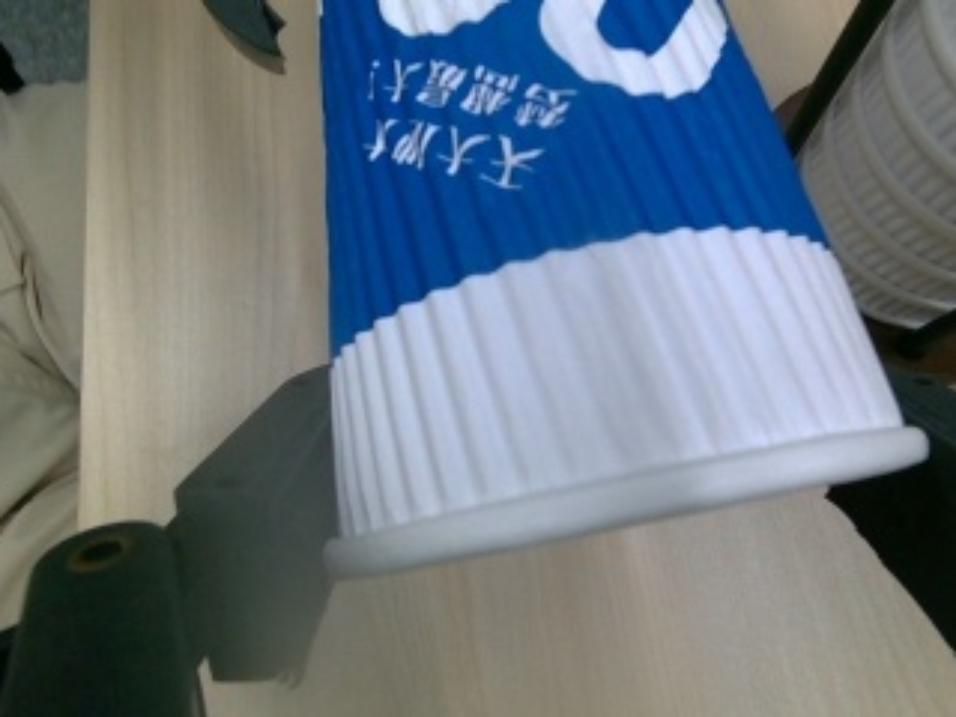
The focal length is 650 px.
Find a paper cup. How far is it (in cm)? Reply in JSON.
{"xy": [607, 371], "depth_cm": 5.2}
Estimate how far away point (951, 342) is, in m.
0.18
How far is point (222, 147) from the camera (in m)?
0.22
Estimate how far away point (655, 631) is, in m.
0.18
